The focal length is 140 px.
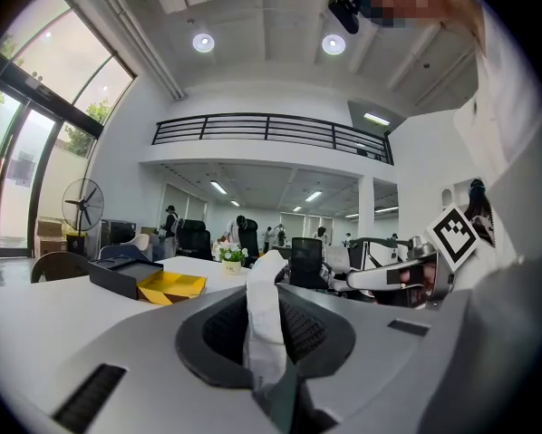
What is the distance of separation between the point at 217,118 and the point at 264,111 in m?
1.139

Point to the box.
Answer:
[126, 273]

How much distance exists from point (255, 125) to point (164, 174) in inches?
123.61

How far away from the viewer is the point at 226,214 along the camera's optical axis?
5630 mm

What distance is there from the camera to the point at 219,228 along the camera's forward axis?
562.8 centimetres

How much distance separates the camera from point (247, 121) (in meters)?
2.735

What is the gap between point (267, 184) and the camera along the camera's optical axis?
437.5 centimetres

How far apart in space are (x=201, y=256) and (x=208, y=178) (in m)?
3.468

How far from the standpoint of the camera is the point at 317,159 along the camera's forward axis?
2.491 m

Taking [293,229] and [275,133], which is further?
[293,229]

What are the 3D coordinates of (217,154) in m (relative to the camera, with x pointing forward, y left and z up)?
(2.474, 1.043, 1.256)

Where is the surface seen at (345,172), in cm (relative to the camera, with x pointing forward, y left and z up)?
(255.1, -152.4, 90.1)

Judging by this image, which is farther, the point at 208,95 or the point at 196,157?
the point at 208,95

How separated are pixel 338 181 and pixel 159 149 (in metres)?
4.698

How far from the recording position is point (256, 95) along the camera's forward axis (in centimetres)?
292.9

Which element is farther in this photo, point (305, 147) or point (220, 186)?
point (220, 186)

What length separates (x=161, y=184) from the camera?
3.437 metres

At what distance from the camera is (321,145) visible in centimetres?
275.5
